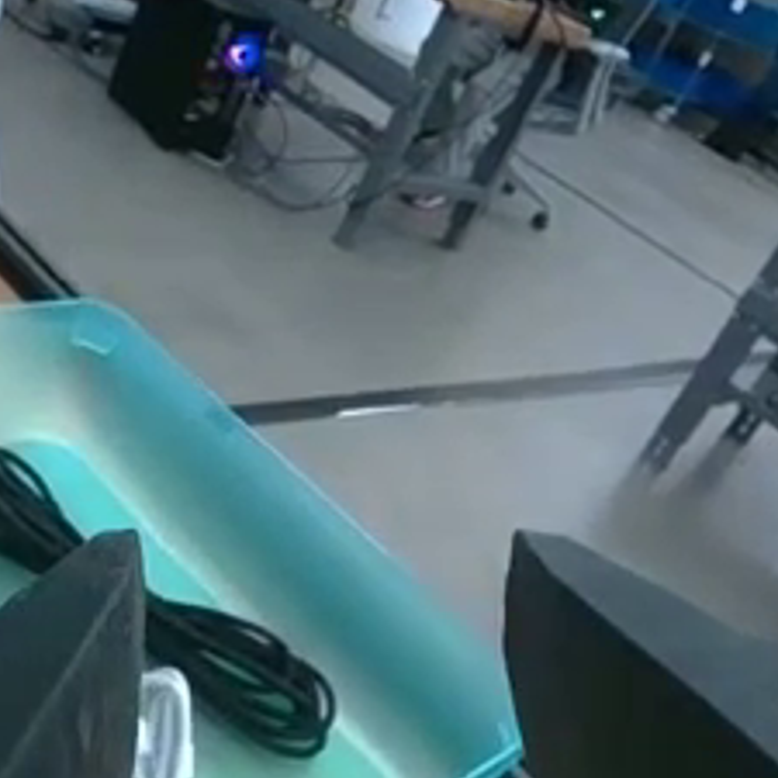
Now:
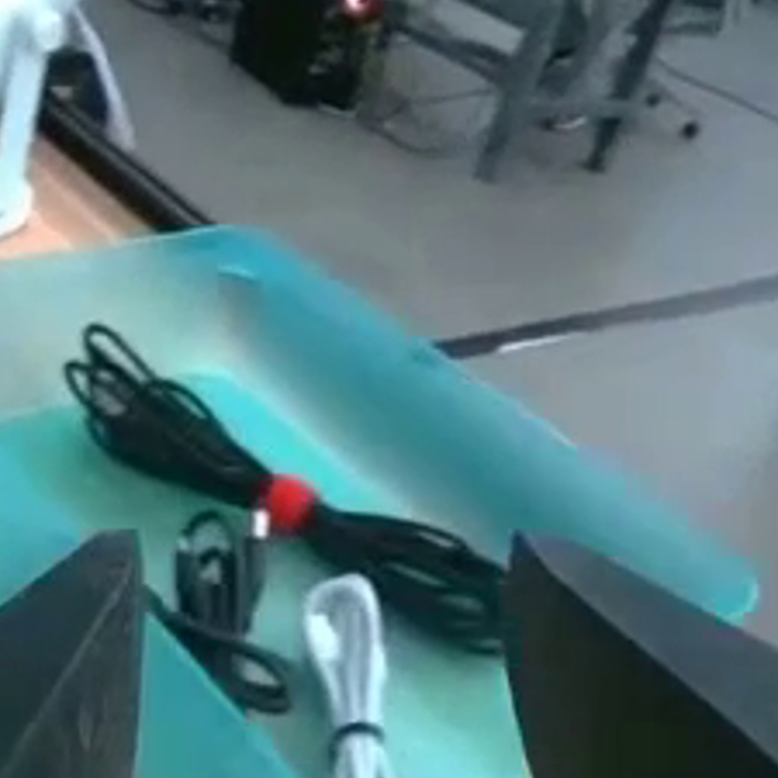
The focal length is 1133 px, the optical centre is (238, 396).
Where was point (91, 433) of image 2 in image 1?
out of view
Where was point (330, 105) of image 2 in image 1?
[202, 153]
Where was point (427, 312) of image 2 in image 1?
[272, 372]
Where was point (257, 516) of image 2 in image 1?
hidden
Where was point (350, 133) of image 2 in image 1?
[219, 182]
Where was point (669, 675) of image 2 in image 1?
on the gripper
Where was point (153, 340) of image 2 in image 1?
out of view
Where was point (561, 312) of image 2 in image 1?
[404, 383]
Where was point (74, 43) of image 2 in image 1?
out of view
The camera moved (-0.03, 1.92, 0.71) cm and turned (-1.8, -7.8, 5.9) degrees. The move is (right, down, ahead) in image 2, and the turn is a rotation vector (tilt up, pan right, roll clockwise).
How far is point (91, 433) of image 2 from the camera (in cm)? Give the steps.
Same point in image 1: out of view, so can't triangulate
Depth by eye ≈ 43.7 cm
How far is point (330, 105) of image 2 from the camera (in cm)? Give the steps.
Same point in image 1: (202, 153)
Lens distortion: small
Corrected for the turn = (202, 153) rotated by (1.8, 7.8, -5.9) degrees = (330, 112)
Parallax in y = 112 - 105 = 7 px, too small to triangulate
Depth by eye ≈ 351.3 cm
